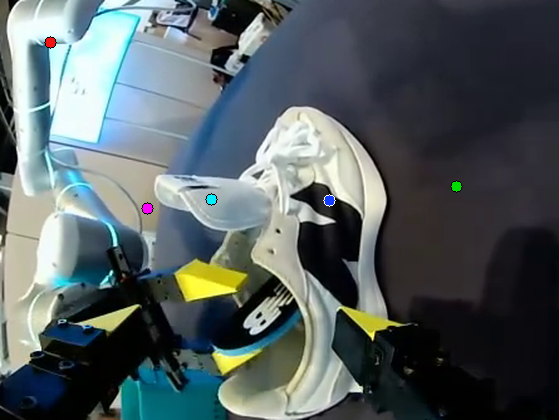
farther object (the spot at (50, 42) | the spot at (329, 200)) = The spot at (50, 42).
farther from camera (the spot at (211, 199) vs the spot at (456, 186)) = The spot at (456, 186).
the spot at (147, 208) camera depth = 198.9 cm.
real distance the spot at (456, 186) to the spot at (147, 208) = 218.8 cm.
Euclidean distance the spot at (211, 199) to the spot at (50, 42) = 52.6 cm.
